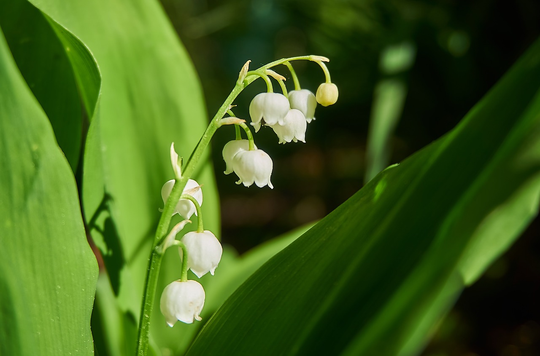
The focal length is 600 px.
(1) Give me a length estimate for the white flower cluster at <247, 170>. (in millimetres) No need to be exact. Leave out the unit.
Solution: 49
